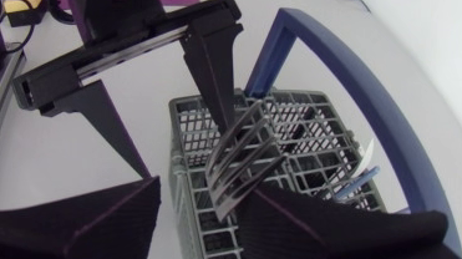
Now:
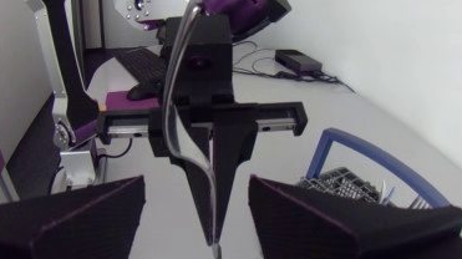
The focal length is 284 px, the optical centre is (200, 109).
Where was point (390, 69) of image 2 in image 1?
[421, 0]
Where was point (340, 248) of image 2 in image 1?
on the gripper
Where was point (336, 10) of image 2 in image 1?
out of view
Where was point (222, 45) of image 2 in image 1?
moved
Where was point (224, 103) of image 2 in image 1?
moved
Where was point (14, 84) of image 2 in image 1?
out of view
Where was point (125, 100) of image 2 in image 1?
out of view
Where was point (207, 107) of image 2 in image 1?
moved
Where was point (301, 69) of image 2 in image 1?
out of view
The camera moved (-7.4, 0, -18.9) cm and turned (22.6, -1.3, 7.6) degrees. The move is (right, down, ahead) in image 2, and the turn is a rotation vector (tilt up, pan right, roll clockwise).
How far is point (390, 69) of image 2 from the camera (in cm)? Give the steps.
In image 1: (421, 0)
Lens distortion: too large to triangulate
Depth ≈ 80.9 cm
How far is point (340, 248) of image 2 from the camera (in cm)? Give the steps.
In image 1: it moves with the camera, so can't triangulate
Depth ≈ 5.0 cm
